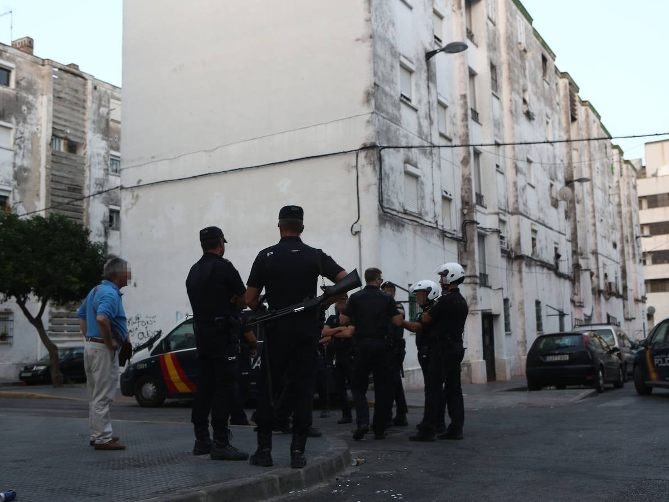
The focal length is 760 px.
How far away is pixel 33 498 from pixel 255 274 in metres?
2.22

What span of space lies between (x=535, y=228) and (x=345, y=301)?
22.3 m

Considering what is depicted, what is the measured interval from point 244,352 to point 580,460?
480 cm

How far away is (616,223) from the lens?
55.3m

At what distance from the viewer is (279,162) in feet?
66.7

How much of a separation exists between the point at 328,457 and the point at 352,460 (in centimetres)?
72

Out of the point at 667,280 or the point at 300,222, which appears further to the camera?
the point at 667,280

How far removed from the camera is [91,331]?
6985 mm

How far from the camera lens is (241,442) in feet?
24.0

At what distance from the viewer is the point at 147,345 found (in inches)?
581

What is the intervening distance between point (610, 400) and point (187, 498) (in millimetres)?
11633

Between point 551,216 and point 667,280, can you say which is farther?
point 667,280

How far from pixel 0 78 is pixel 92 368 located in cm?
3013

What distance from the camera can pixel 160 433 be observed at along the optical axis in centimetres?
819

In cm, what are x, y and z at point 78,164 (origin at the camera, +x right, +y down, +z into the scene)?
(-1210, -408, 3595)

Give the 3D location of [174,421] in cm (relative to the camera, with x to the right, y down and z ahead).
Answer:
(-230, 246, 1095)

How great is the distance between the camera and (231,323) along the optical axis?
245 inches

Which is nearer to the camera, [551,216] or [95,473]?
[95,473]

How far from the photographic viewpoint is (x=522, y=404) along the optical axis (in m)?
13.8

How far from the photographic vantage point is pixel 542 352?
1749 cm

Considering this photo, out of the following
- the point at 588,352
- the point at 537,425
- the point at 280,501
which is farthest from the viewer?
the point at 588,352

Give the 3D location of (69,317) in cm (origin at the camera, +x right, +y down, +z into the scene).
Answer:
(-1213, 305, 3473)

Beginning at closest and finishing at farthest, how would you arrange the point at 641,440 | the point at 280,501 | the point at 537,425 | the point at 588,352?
the point at 280,501 < the point at 641,440 < the point at 537,425 < the point at 588,352
